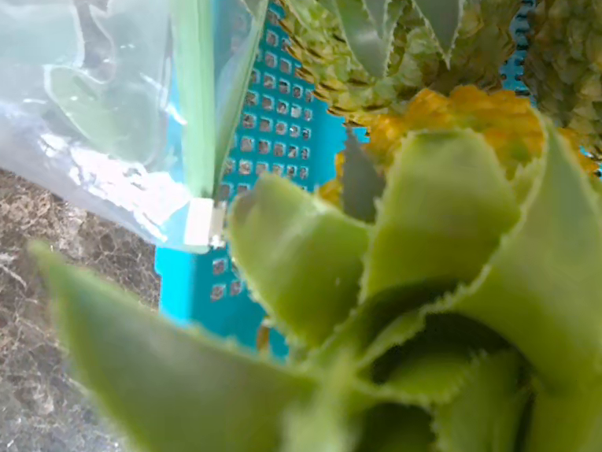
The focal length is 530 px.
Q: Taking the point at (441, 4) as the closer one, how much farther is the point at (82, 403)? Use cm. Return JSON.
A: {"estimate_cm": 25.9}
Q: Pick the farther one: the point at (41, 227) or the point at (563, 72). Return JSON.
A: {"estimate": "point at (41, 227)"}
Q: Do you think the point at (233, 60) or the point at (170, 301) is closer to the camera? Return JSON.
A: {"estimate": "point at (233, 60)"}
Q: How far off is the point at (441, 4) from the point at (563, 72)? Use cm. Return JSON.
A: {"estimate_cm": 11.3}
